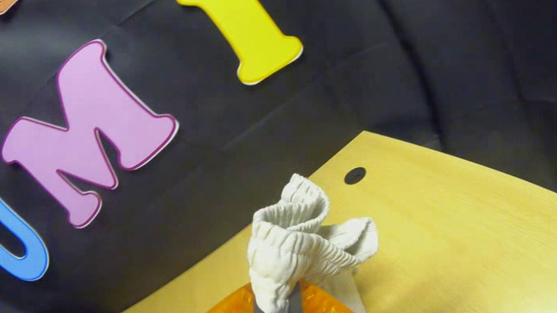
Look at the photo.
**Question:** how far behind the surface at (447, 240), depth-wise, is the surface at (396, 62)?
1. 0.624 m 2. 0.293 m
**Answer:** 2

**Question:** how far behind the surface at (162, 83), depth-wise, is the surface at (338, 148)?
1. 0.093 m 2. 0.052 m 3. 0.166 m
**Answer:** 3

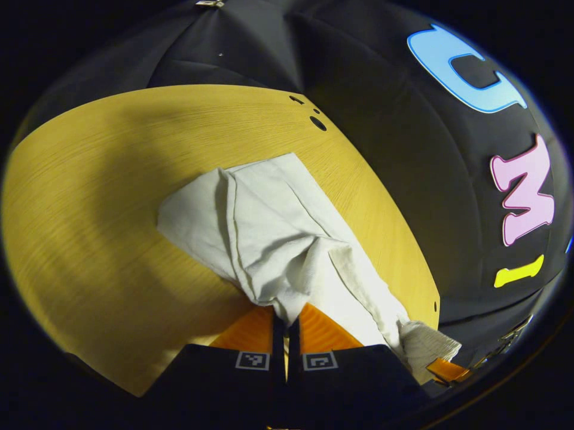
**Question:** how far behind the surface at (237, 138), depth-wise, is the surface at (396, 144)?
1. 0.237 m 2. 1.078 m 3. 0.111 m 4. 0.505 m
**Answer:** 1

**Question:** how far behind the surface at (230, 173), depth-wise, is the surface at (388, 169)?
1. 0.362 m 2. 0.514 m
**Answer:** 1

